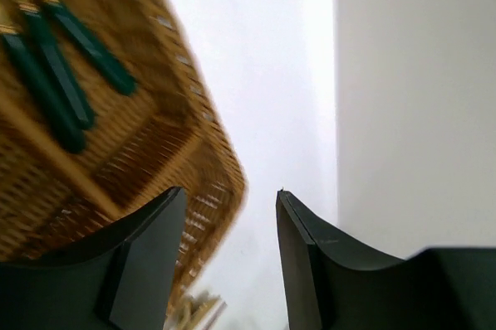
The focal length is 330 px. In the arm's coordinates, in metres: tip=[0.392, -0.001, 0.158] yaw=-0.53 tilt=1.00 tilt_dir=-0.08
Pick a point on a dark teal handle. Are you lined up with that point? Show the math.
Dark teal handle: pixel (68, 133)
Where the gripper would land if lowered vertically: (77, 129)
Offset right in the image ≈ -0.006 m
Offset up in the image ≈ 0.000 m
Image right, in the arm's axes = (cos(yaw), sin(yaw)) = (cos(-0.53), sin(-0.53)) = (0.863, -0.506)
Image up, in the arm's axes = (-sin(yaw), cos(yaw)) = (0.506, 0.863)
Move = offset right · image right + offset up · image up = -0.006 · (0.863, -0.506) + 0.000 · (0.506, 0.863) = (-0.005, 0.003) m
Goal = tip + move = (0.392, -0.001) + (-0.005, 0.003) = (0.387, 0.002) m
Length of the move = √((-0.005)² + 0.003²) = 0.006 m
Lined up (within 0.02 m)? 0.006 < 0.02, so yes
